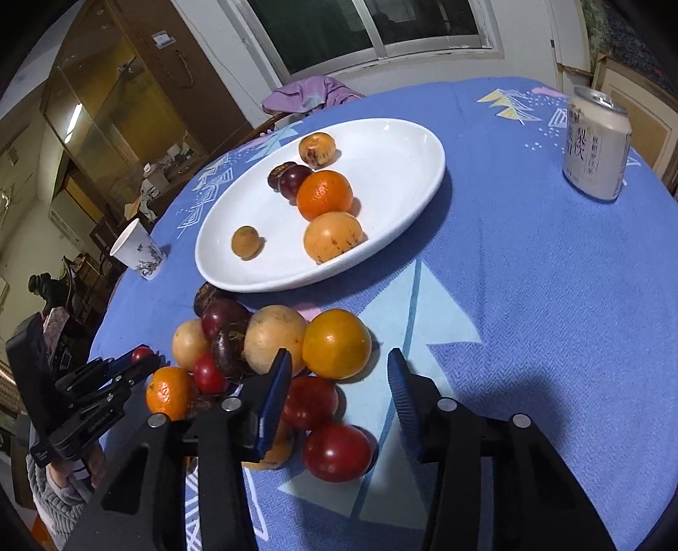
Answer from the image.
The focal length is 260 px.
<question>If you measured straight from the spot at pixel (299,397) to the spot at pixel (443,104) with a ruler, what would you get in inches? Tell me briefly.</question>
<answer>Roughly 16.4 inches in a straight line.</answer>
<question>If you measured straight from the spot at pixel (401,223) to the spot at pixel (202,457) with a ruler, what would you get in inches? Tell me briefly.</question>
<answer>Roughly 5.7 inches in a straight line.</answer>
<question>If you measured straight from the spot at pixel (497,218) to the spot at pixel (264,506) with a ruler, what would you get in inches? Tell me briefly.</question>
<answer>Roughly 9.8 inches in a straight line.</answer>
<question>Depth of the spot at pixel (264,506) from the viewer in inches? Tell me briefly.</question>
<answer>It's roughly 4.4 inches from the lens.</answer>
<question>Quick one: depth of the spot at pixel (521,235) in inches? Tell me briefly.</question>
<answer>Somewhere near 5.9 inches.</answer>
